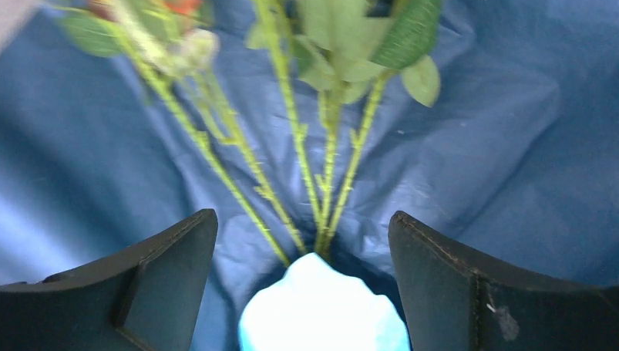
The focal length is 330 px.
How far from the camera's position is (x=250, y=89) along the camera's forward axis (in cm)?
24.0

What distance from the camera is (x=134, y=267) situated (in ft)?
0.268

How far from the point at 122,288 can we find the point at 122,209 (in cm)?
27.2

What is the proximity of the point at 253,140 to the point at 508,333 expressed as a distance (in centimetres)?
22.0

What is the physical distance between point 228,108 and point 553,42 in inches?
8.34

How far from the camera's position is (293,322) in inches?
11.55

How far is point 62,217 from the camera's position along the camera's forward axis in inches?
11.88

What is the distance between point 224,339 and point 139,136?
8.28 inches

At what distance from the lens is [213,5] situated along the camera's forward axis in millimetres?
215

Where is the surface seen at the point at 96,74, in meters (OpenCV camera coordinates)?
(-0.165, -0.078, 0.255)

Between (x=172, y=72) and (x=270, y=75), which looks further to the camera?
(x=270, y=75)

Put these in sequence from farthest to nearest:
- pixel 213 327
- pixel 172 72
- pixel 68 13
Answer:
pixel 213 327 > pixel 68 13 > pixel 172 72

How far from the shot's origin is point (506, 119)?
0.219 metres

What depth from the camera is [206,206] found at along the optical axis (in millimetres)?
296

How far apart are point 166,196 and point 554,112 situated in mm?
305

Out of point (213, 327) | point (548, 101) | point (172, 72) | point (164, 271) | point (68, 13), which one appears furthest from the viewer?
point (213, 327)

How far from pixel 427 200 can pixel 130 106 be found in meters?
0.244

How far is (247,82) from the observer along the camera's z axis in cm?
23.7

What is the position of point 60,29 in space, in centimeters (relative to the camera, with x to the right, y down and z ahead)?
(-18.4, -10.8, 24.2)

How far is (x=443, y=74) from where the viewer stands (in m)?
0.213

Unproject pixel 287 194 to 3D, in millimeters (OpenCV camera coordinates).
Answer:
(-18, 15, 276)

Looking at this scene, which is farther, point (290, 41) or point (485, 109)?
point (485, 109)

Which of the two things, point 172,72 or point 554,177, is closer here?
point 172,72
